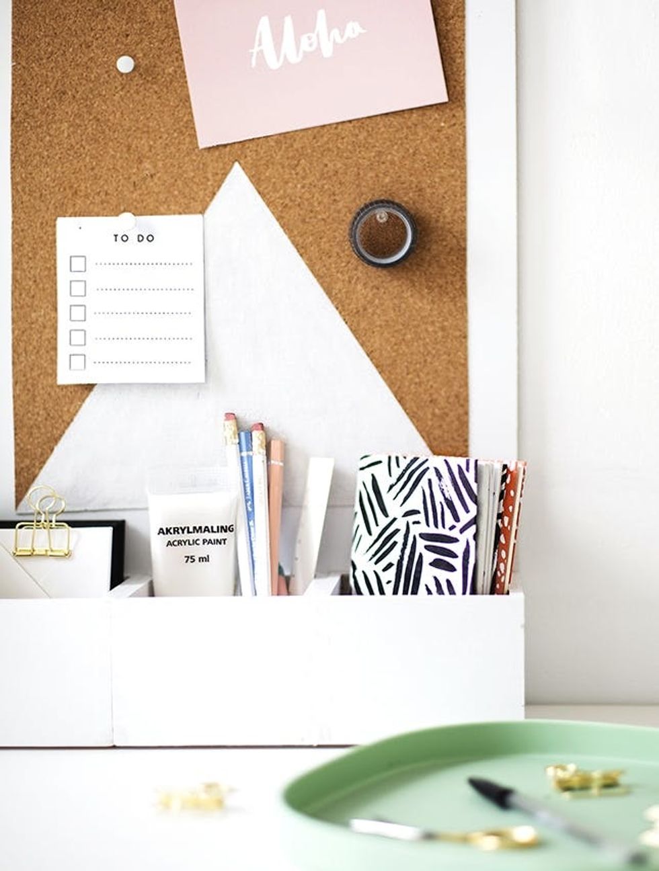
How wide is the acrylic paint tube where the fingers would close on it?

Just about 4.9 cm.

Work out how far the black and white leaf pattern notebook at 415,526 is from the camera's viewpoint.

About 99.7 cm.

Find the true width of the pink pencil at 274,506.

About 0.6 cm, judging by the image.

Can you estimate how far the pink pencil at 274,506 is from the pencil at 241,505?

Just about 2.0 cm.

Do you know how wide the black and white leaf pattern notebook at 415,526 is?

Best guess: 7.7 cm.

